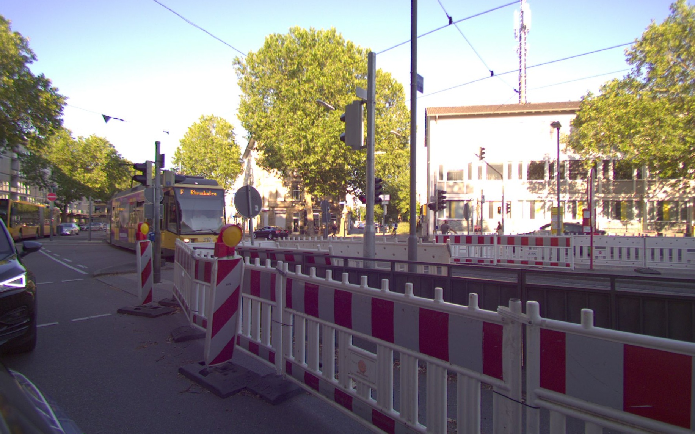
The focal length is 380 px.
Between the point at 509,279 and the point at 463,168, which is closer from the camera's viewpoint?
the point at 509,279

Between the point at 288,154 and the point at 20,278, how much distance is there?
3540 centimetres

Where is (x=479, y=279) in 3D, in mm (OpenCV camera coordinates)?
(3630, 1665, 10410)

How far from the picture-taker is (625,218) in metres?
35.4

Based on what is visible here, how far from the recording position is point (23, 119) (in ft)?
111

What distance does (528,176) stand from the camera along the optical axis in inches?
1539

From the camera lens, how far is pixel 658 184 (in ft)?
113

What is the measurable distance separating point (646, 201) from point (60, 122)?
185ft

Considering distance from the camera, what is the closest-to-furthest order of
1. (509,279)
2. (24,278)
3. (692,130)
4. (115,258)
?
(24,278) → (509,279) → (115,258) → (692,130)

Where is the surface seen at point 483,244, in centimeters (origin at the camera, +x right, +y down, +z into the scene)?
(433, 86, 1208)

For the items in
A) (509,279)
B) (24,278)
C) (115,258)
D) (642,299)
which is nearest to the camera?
(24,278)

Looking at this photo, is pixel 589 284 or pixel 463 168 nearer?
pixel 589 284

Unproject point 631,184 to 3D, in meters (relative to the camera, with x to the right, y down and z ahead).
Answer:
(26.13, -2.94, 34.96)

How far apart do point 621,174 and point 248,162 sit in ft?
203

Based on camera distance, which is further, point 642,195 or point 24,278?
point 642,195

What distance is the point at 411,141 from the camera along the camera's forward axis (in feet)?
14.6

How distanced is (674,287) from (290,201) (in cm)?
4733

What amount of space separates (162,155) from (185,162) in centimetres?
5471

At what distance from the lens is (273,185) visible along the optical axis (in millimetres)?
53601

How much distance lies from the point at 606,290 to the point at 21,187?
278ft

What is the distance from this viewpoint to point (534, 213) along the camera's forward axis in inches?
1450

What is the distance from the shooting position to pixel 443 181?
125 feet

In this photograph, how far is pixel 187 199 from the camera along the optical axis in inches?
587
